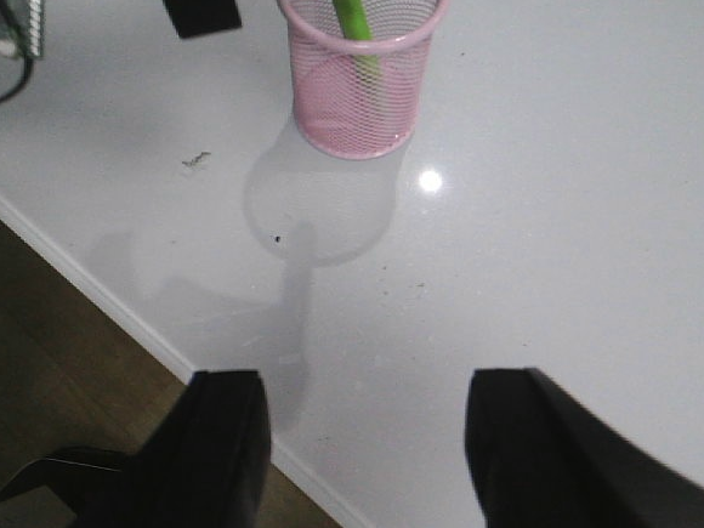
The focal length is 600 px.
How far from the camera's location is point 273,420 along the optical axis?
0.31m

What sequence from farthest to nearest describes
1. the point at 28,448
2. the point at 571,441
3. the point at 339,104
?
the point at 28,448 > the point at 339,104 > the point at 571,441

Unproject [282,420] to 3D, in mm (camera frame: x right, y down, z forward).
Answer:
(-36, 80, 309)

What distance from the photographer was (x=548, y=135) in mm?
389

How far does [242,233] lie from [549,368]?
188 mm

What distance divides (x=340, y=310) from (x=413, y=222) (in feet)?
0.23

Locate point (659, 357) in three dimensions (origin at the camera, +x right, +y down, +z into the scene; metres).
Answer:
(0.169, 0.051, 0.331)

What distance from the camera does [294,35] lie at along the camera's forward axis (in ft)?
0.97

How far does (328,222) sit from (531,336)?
13.3 centimetres

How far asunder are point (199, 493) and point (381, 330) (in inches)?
9.91

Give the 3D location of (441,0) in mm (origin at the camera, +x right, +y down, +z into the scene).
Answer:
(44, -131, 296)

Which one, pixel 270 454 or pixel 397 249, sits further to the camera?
pixel 397 249

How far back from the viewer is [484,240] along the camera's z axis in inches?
14.02

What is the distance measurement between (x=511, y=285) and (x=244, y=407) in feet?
0.88

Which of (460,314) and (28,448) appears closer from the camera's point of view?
(460,314)

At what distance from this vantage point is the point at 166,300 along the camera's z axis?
0.33 metres

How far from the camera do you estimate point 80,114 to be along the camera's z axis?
380 mm

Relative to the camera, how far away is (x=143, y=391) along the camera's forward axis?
40.36 inches

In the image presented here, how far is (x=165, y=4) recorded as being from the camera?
0.16 m

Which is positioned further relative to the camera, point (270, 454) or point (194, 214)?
point (194, 214)

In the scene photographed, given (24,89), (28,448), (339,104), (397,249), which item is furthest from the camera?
(28,448)

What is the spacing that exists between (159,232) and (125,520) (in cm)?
28.8

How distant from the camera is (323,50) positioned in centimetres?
29.3
